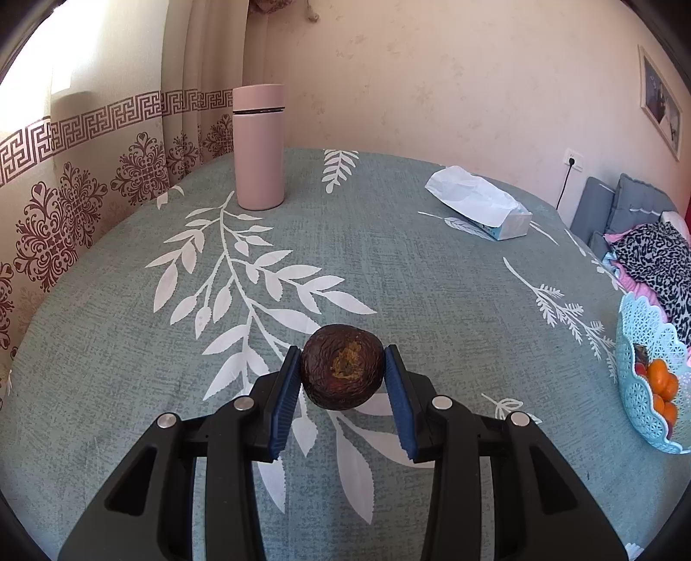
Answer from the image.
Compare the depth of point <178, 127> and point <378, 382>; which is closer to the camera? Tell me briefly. Point <378, 382>.
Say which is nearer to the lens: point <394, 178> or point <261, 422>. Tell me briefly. Point <261, 422>, I think.
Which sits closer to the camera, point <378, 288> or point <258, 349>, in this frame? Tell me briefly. Should be point <258, 349>.
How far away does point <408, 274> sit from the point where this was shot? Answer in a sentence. It's about 243 millimetres away.
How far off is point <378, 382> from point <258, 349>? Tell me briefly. About 90 millimetres, straight-line.
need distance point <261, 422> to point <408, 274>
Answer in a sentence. I'd say 199 millimetres.
